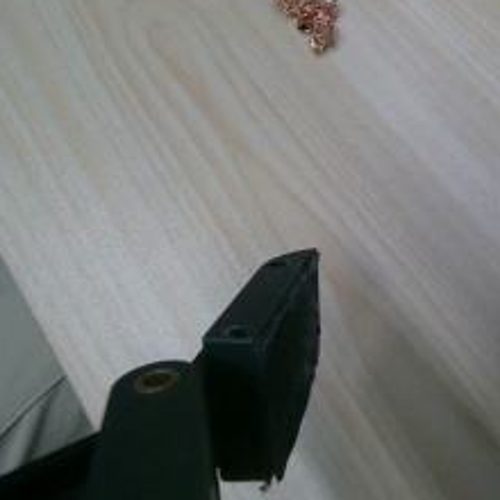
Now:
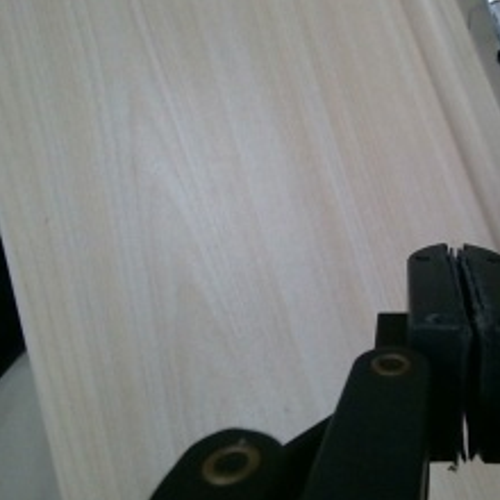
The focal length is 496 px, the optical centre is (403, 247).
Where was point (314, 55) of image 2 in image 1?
out of view
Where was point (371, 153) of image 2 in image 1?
out of view
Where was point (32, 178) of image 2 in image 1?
out of view
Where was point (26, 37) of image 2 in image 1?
out of view
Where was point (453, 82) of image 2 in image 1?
out of view
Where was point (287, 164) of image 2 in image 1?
out of view
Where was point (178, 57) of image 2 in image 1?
out of view
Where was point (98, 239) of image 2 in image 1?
out of view
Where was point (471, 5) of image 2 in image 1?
out of view
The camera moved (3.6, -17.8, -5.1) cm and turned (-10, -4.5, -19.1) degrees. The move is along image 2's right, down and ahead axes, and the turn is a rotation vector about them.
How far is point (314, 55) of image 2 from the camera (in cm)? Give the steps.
Same point in image 1: out of view, so can't triangulate
Estimated depth ≈ 21.4 cm
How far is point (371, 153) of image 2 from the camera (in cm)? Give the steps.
Same point in image 1: out of view, so can't triangulate
Estimated depth ≈ 20.7 cm
